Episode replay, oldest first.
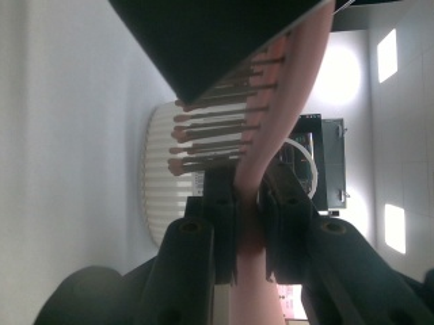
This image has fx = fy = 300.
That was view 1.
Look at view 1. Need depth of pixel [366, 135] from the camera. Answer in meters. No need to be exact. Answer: 3.97m
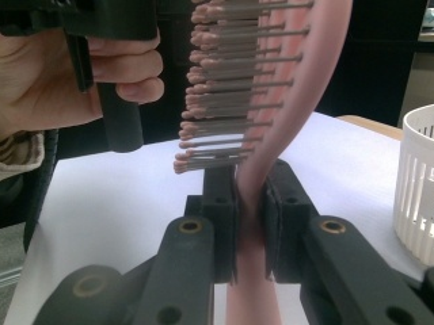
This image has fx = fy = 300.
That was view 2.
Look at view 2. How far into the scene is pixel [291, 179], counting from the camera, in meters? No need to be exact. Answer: 0.08m
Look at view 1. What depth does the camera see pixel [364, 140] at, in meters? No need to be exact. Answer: 3.98m
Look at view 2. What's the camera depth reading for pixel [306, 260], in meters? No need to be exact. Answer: 0.07m
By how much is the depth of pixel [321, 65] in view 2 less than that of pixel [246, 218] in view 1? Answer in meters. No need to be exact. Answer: 0.02m
